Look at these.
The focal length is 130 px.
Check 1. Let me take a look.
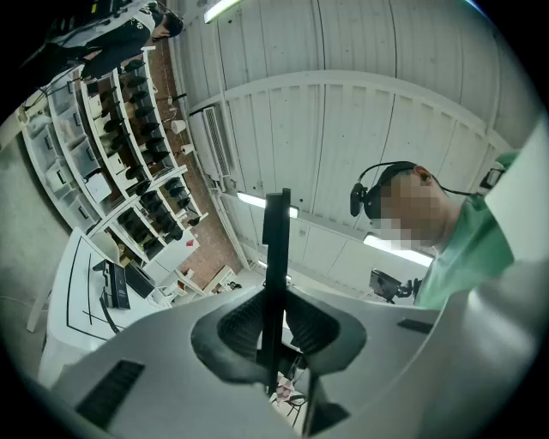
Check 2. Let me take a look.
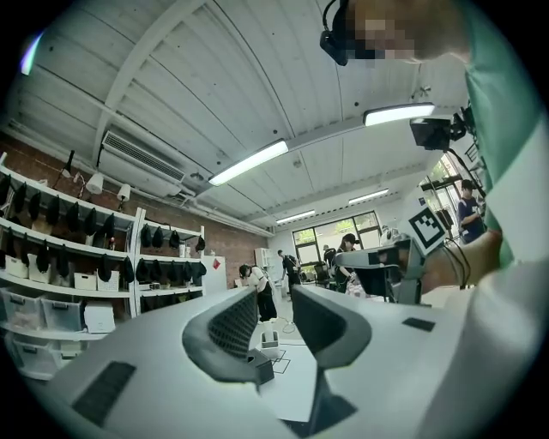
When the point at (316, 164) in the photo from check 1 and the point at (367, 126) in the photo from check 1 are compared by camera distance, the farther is the point at (316, 164) in the photo from check 1.
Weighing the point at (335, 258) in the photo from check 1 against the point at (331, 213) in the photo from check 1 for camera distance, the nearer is the point at (331, 213) in the photo from check 1.
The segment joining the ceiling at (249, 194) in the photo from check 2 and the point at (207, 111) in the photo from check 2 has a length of 2.02m.
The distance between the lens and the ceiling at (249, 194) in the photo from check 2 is 3.08m.
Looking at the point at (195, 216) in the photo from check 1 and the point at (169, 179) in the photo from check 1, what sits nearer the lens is the point at (169, 179) in the photo from check 1.
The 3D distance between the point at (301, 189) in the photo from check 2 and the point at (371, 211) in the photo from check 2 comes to 3.34m.
